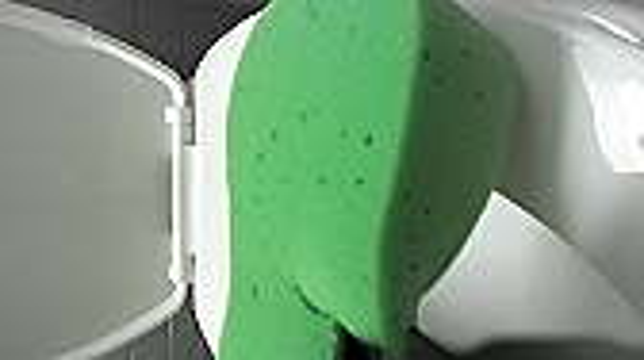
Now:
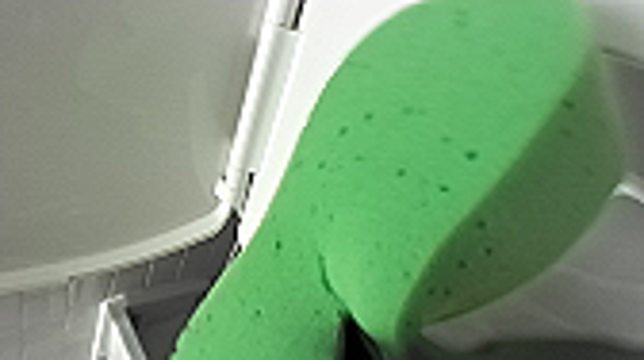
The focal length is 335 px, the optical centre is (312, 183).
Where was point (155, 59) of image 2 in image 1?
[99, 187]
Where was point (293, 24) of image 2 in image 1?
[191, 143]
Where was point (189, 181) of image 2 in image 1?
[145, 272]
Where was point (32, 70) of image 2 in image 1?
[15, 215]
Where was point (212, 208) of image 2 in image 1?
[170, 292]
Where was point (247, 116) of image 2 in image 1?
[176, 207]
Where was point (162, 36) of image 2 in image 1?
[102, 171]
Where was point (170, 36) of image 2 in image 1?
[107, 170]
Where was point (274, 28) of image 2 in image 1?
[179, 146]
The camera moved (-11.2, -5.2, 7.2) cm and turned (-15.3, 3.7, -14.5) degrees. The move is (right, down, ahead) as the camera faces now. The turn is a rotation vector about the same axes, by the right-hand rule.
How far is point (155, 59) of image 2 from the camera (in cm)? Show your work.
Same point in image 1: (99, 187)
Lens distortion: small
With the camera's turn undone = (99, 187) rotated by (15.3, -3.7, 14.5) degrees = (72, 31)
Disparity in x = 72 - 155 = -83 px
Pixels from centre = 72 - 312 = -240 px
Depth = (focal length * move right - pixels from centre * move ahead) / disparity = (335 * (-11.2) - (-240) * 7.2) / (-83) = (-3752 - (-1728)) / (-83) = -2024 / (-83) = 24.4 cm
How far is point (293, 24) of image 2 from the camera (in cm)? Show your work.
Same point in image 1: (191, 143)
Lens distortion: small
With the camera's turn undone = (191, 143) rotated by (15.3, -3.7, 14.5) degrees = (182, 9)
Disparity in x = 182 - 293 = -111 px
Pixels from centre = 182 - 312 = -130 px
Depth = (focal length * move right - pixels from centre * move ahead) / disparity = (335 * (-11.2) - (-130) * 7.2) / (-111) = (-3752 - (-936)) / (-111) = -2816 / (-111) = 25.4 cm
